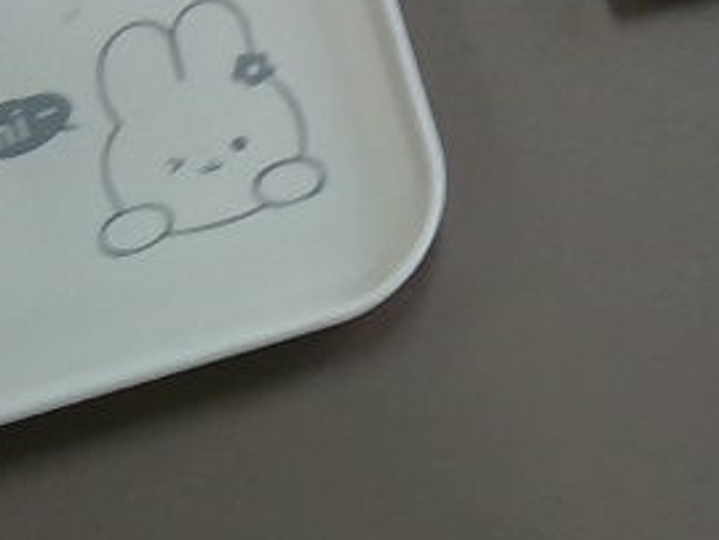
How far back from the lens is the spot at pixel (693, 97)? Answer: In this image, the depth of the spot at pixel (693, 97) is roughly 12.3 inches.
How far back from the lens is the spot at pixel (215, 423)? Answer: In this image, the depth of the spot at pixel (215, 423) is roughly 12.0 inches.
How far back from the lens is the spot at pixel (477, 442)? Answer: In this image, the depth of the spot at pixel (477, 442) is roughly 11.7 inches.
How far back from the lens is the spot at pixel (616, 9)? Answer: In this image, the depth of the spot at pixel (616, 9) is roughly 12.7 inches.
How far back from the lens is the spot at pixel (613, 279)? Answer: In this image, the depth of the spot at pixel (613, 279) is roughly 11.9 inches.
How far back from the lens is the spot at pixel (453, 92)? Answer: In this image, the depth of the spot at pixel (453, 92) is roughly 12.6 inches.
